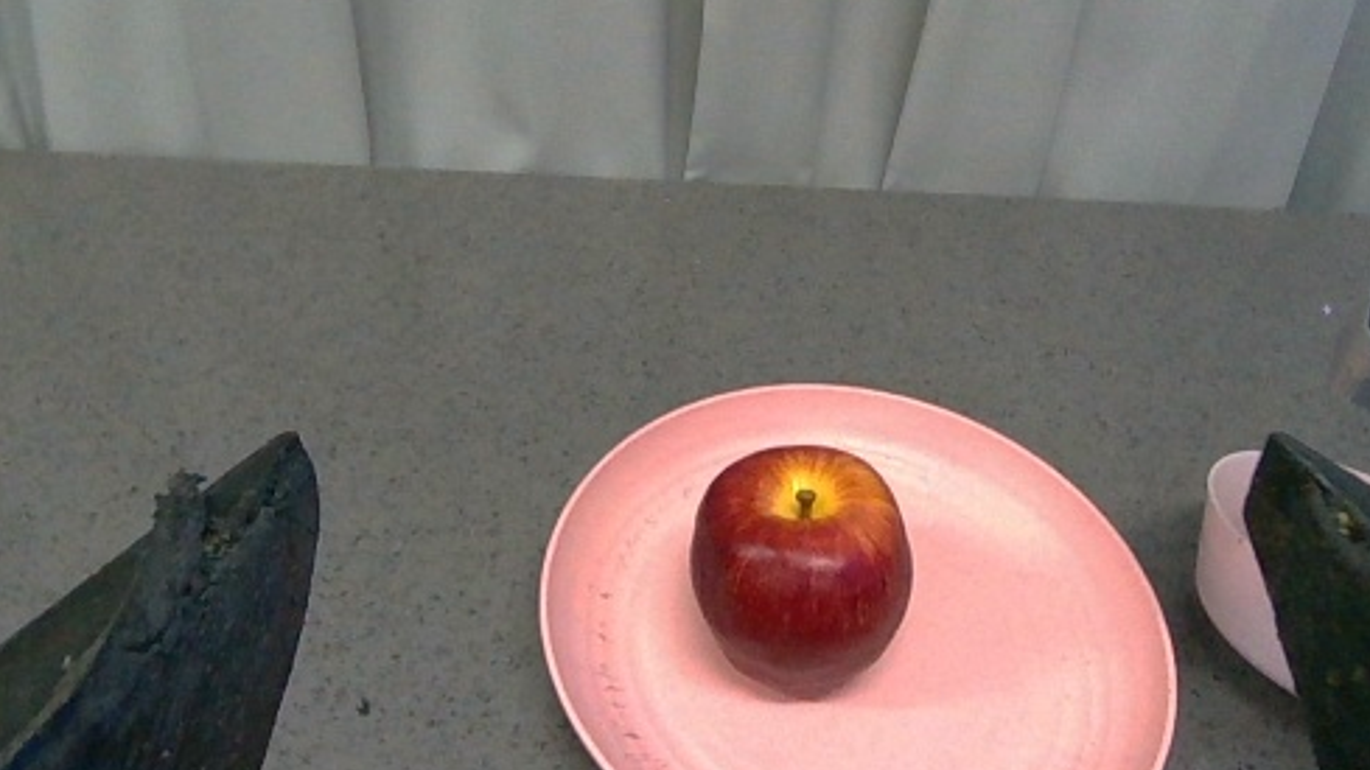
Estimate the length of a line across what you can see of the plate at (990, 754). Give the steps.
Real size ≈ 22.2 cm
Edge pixels: (551, 548), (1165, 753)
Apparent size = √((1165 − 551)² + (753 − 548)²) = 647 px
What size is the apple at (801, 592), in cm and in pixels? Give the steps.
Real size ≈ 8.5 cm
Edge pixels: (801, 446), (801, 695)
Apparent size = 695 − 446 = 249 px
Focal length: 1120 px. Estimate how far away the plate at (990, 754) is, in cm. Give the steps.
Depth = focal length × real size / apparent size = 1120 × 22.2 / 647 = 38.4 cm
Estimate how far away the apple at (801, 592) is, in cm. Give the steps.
Depth = focal length × real size / apparent size = 1120 × 8.5 / 249 = 38.2 cm
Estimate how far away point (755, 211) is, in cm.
69.3
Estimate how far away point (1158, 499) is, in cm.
50.2
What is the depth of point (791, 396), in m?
0.502
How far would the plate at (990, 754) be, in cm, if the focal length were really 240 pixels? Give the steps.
Depth = focal length × real size / apparent size = 240 × 22.2 / 647 = 8.2 cm
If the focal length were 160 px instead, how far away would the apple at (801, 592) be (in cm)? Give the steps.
Depth = focal length × real size / apparent size = 160 × 8.5 / 249 = 5.5 cm
